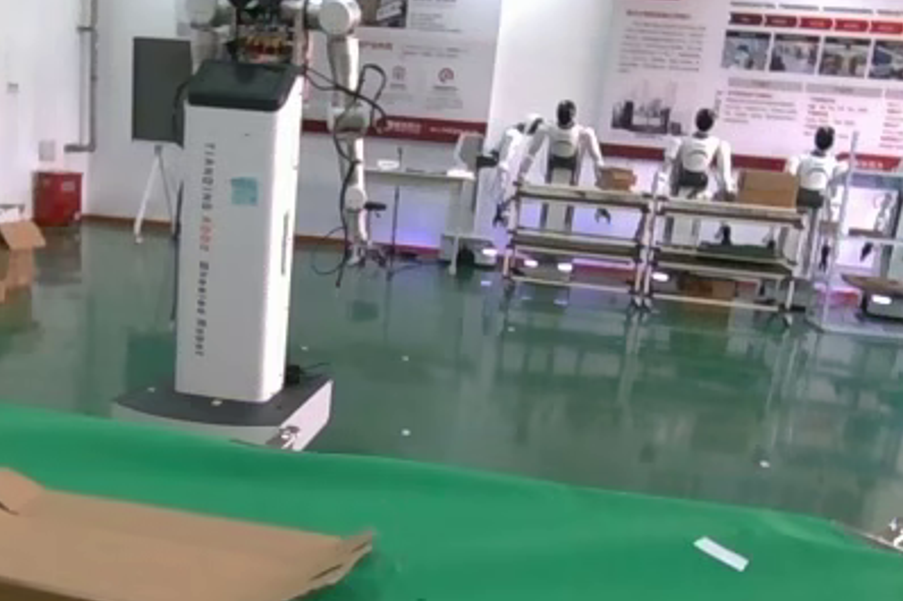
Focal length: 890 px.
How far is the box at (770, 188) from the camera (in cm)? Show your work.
True span ≈ 34.2 cm
Edges: (740, 184), (796, 192)
Span in the image = √((796 − 740)² + (192 − 184)²) = 57 px
Distance = focal length × true span / span in the image = 890 × 34.2 / 57 = 534.0 cm
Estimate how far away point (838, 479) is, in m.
3.110
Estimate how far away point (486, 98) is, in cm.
626.2
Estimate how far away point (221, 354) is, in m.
2.616
